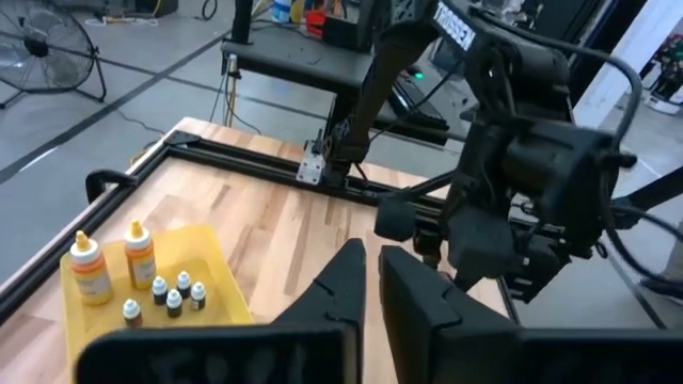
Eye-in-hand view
Query: Looking at this photo, what's the depth of pixel (523, 138)? Give it in m.
Result: 0.29
Query: Which one is less deep in the scene, pixel (647, 129) or pixel (416, 149)?
Result: pixel (416, 149)
Query: Does the camera see pixel (424, 161) at a greater distance than pixel (138, 28)? Write 1 for yes and 0 for no.
Result: 0
Query: Looking at this photo, is pixel (449, 113) farther from the camera than pixel (31, 108)? Write 1 for yes and 0 for no.
Result: 0
Query: Kindly provide the distance between pixel (138, 28) and pixel (31, 108). Give it in m.
Result: 1.90
